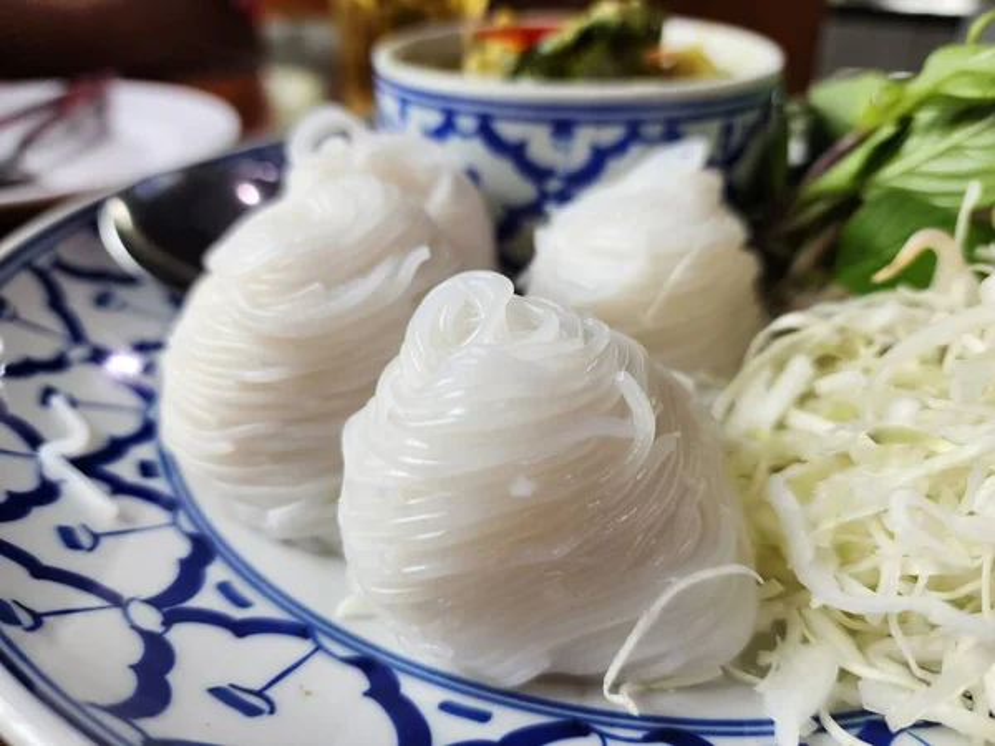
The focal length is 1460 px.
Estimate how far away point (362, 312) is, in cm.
33.3
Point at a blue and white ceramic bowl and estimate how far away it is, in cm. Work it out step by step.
Position in the image: (576, 118)
Endpoints: (380, 125), (775, 111)
Apparent size = sqrt((775 - 380)^2 + (125 - 111)^2) = 395 px
Real size ≈ 11.0 cm
Depth = focal length * real size / apparent size = 1460 * 11.0 / 395 = 40.7 cm
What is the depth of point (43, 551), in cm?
32.6
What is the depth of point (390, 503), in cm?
29.4
